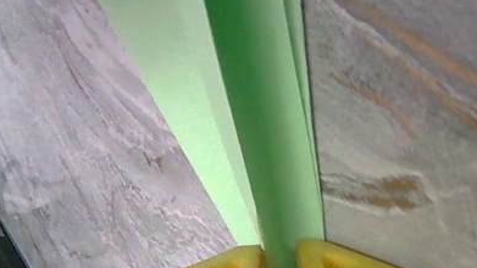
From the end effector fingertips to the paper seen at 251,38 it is 4.5 cm.
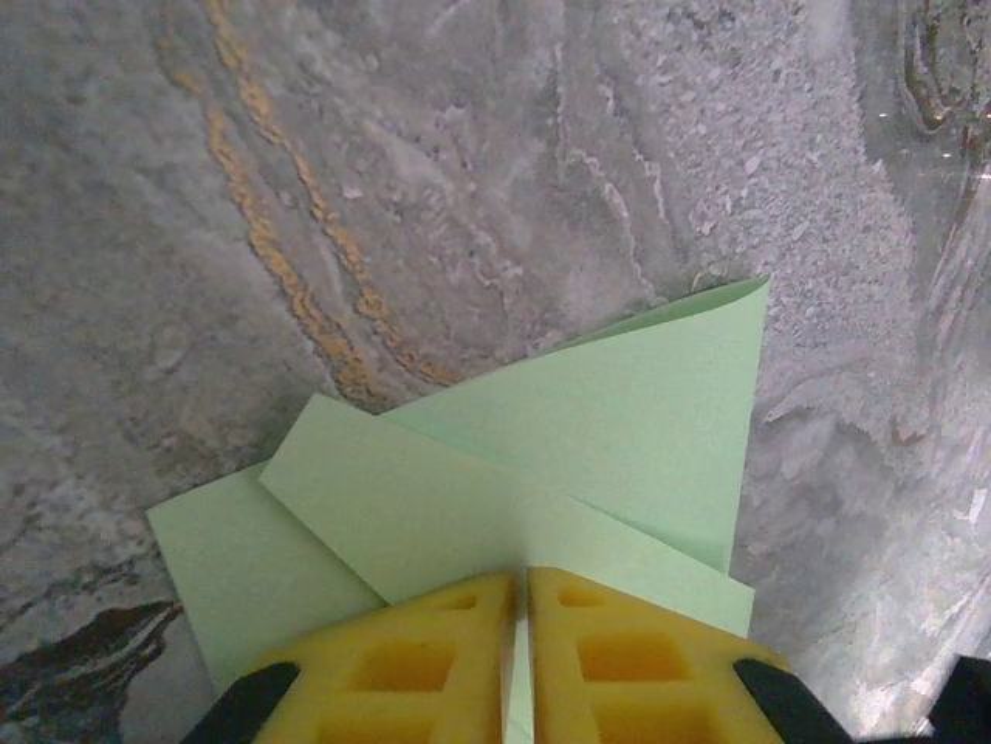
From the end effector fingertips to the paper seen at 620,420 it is 3.2 cm.
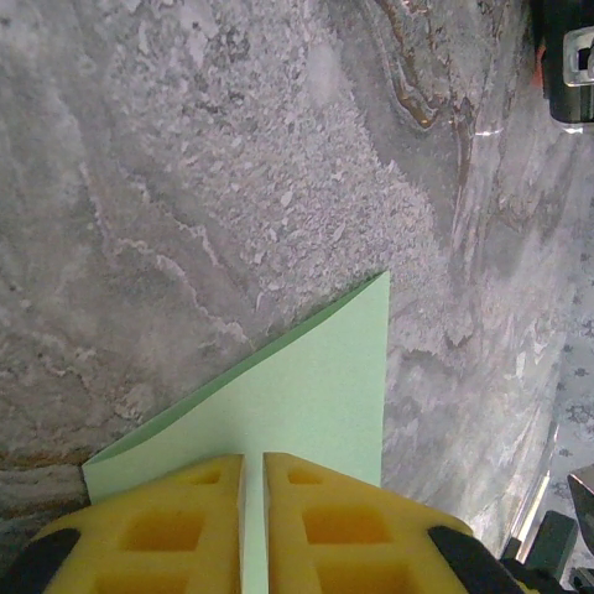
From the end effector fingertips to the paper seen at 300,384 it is 2.7 cm.
